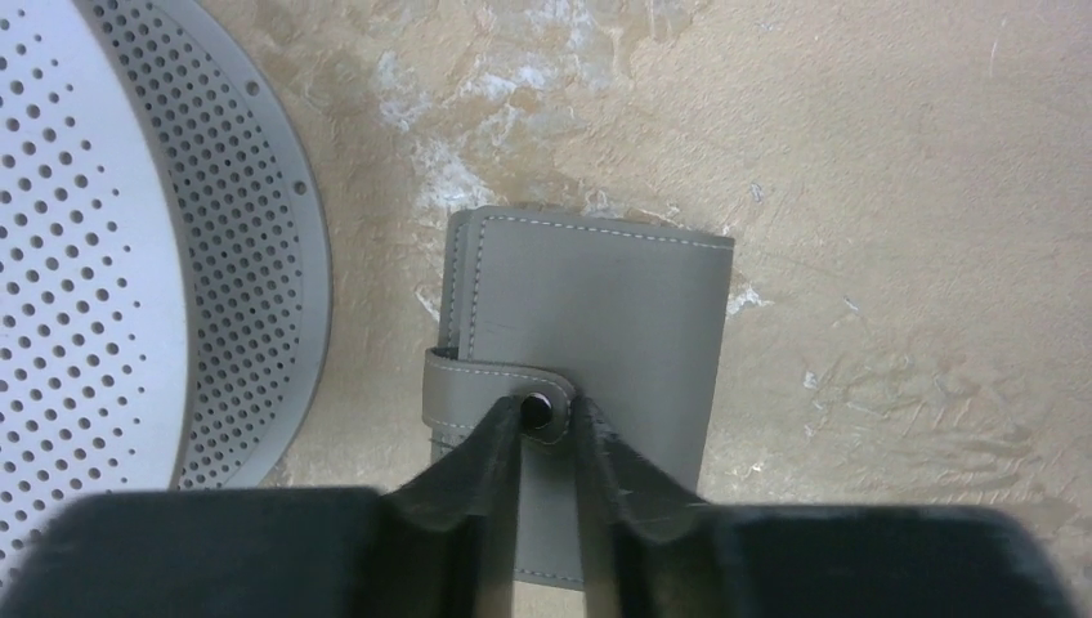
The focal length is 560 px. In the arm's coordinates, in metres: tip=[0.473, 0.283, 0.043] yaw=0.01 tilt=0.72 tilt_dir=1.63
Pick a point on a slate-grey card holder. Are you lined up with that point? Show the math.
Slate-grey card holder: pixel (604, 309)
Going straight down, the gripper lands at: (550, 412)
Gap right in the image ~ 0.015 m
Gap up in the image ~ 0.028 m
Image right, in the arm's axes = (cos(yaw), sin(yaw)) = (cos(0.01), sin(0.01)) = (1.000, 0.010)
Image up, in the arm's axes = (-sin(yaw), cos(yaw)) = (-0.010, 1.000)
Move = gap right * image right + gap up * image up = 0.015 * (1.000, 0.010) + 0.028 * (-0.010, 1.000) = (0.015, 0.028) m
Target = tip + move = (0.473, 0.283) + (0.015, 0.028) = (0.488, 0.311) m
Length of the move = sqrt(0.015**2 + 0.028**2) = 0.032 m
Lined up (within 0.02 m)? 0.032 >= 0.02, so no
